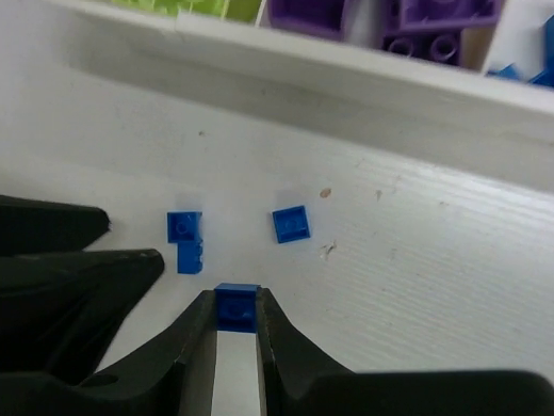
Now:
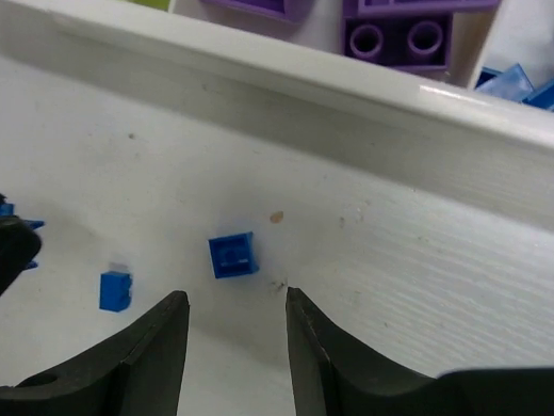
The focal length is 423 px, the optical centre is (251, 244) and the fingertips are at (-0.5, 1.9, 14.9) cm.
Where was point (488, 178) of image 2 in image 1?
[494, 154]
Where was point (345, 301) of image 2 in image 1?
[384, 257]
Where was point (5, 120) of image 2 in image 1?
[91, 125]
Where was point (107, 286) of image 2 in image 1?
[185, 253]
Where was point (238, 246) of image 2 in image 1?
[297, 217]
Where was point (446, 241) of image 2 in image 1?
[462, 205]
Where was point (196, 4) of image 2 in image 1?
[269, 25]
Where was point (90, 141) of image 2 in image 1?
[165, 139]
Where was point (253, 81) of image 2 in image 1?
[307, 84]
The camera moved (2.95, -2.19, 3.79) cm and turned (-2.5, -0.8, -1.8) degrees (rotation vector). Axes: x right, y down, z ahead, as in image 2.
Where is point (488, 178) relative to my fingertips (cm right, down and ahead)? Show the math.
Match in image 1: (494, 154)
Lens distortion: small
With the camera's turn undone = (494, 154) rotated by (2.5, 0.8, 1.8) degrees = (507, 142)
Parallax in y = 142 − 178 = -36 px
Pixels from centre = 142 − 244 = -102 px
Depth = (focal length × move down − pixels from centre × move ahead) / parallax = (423 × (-2.19) − (-102) × 3.79) / (-36) = (-926.37 − (-386.58)) / (-36) = -539.79 / (-36) = 15.0 cm
Right of the camera = (x − centre x) × depth / focal length = (488 − 251) × 15.0 / 423 = 8.4 cm
Down from the camera = (y − centre y) × depth / focal length = (178 − 244) × 15.0 / 423 = -2.3 cm
Offset = (right, down, depth) − fingertips = (8.4, -2.3, 15.0) − (-0.5, 1.9, 14.9) = (8.9, -4.2, 0.1) cm
Between the fingers? no
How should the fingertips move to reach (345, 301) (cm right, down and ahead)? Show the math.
Match in image 1: (384, 257)
Lens distortion: small
With the camera's turn undone = (384, 257) rotated by (2.5, 0.8, 1.8) degrees = (390, 243)
Parallax in y = 243 − 301 = -58 px
Pixels from centre = 243 − 244 = -1 px
Depth = (focal length × move down − pixels from centre × move ahead) / parallax = (423 × (-2.19) − (-1) × 3.79) / (-58) = (-926.37 − (-3.79)) / (-58) = -922.58 / (-58) = 15.9 cm
Right of the camera = (x − centre x) × depth / focal length = (345 − 251) × 15.9 / 423 = 3.5 cm
Down from the camera = (y − centre y) × depth / focal length = (301 − 244) × 15.9 / 423 = 2.1 cm
Offset = (right, down, depth) − fingertips = (3.5, 2.1, 15.9) − (-0.5, 1.9, 14.9) = (4.0, 0.2, 1.0) cm
Between the fingers? maybe
